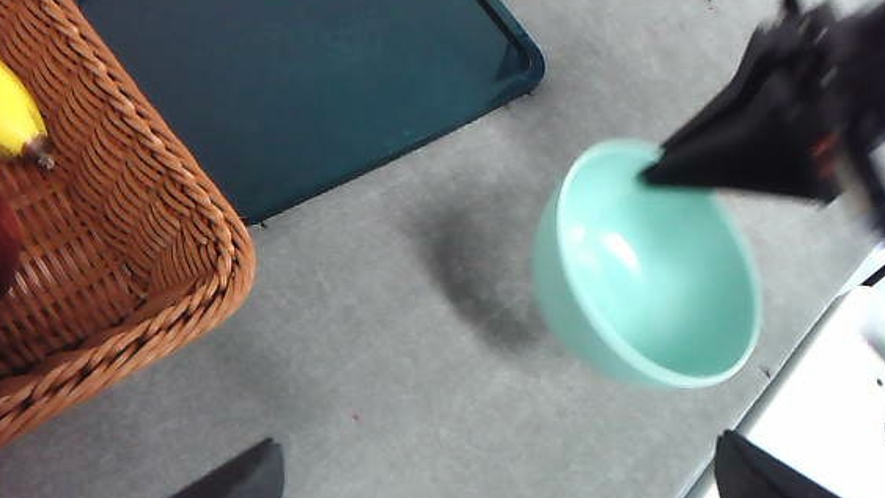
Question: From the camera's view, does the banana add to the count of things on the gripper's left side? Answer in JSON.
Answer: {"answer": "yes"}

Question: Assuming grippers parked at each side edge of the image and the closer one picks things up, will the right gripper pick up the brown woven wicker basket at (139, 255)? Answer in JSON.
Answer: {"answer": "no"}

Question: If the gripper pushed the banana sideways away from itself, which way would the banana slide, right or left, from the camera's view? Answer in JSON.
Answer: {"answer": "left"}

